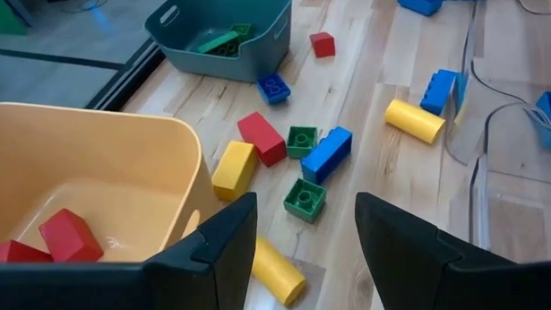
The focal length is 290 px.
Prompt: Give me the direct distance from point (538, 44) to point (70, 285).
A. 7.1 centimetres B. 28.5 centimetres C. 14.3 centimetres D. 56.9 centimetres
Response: D

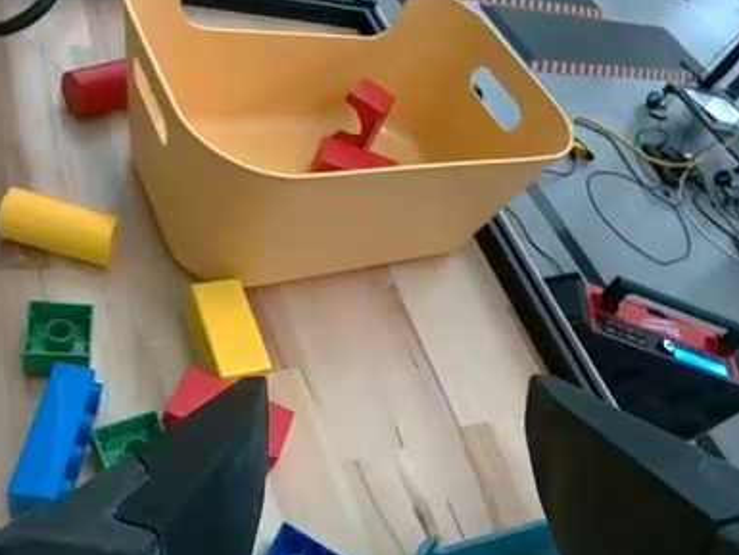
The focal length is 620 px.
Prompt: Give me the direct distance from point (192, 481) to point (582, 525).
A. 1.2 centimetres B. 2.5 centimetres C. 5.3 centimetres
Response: C

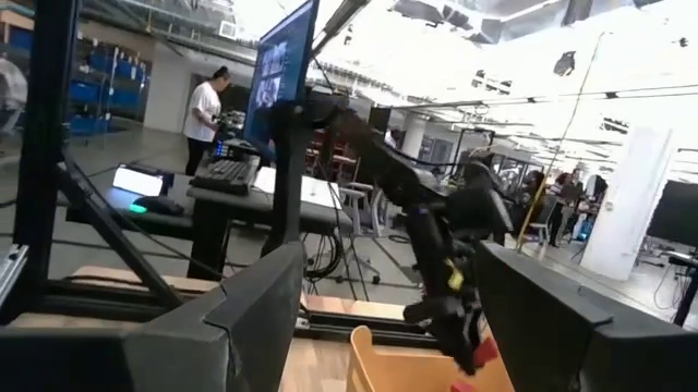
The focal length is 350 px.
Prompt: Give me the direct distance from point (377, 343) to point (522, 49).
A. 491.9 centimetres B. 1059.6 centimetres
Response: A

